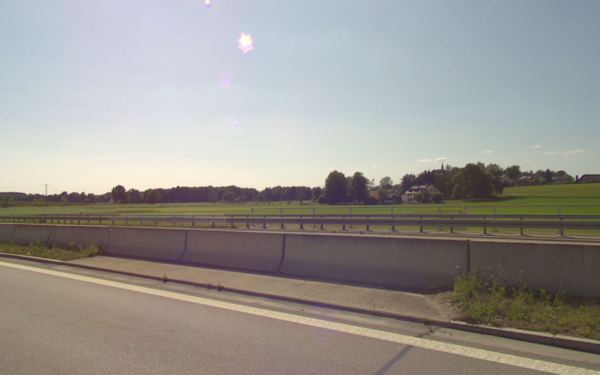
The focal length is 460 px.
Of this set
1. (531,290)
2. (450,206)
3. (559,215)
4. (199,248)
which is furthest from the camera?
(450,206)

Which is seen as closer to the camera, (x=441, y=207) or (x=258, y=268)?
(x=258, y=268)

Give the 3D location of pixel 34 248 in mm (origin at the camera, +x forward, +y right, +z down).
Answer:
(14189, -8744, 1957)

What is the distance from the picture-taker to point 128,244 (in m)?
12.3

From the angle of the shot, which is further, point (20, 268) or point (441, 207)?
point (441, 207)

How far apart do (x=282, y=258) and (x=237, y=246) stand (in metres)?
1.29

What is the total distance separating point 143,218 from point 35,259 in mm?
21498

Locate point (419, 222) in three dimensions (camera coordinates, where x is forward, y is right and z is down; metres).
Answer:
(21.17, 5.29, 1.54)

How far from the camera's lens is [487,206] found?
20.7 m

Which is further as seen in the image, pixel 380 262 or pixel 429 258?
pixel 380 262

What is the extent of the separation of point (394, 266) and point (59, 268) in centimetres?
849

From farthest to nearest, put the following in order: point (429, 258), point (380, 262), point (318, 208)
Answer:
point (318, 208), point (380, 262), point (429, 258)

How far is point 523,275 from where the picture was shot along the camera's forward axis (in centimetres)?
663

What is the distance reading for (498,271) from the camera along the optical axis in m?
6.81

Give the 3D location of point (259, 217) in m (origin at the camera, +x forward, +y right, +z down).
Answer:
(26.88, -2.45, 1.75)

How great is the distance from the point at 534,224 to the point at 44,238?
18.3 m

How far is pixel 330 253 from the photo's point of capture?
855cm

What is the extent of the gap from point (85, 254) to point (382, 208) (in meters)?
14.9

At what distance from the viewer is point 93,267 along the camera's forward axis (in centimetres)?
1063

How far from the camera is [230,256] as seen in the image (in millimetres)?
9913

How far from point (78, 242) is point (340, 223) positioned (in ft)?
43.4

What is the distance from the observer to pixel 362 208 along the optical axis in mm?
24085

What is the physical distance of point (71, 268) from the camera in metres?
11.0
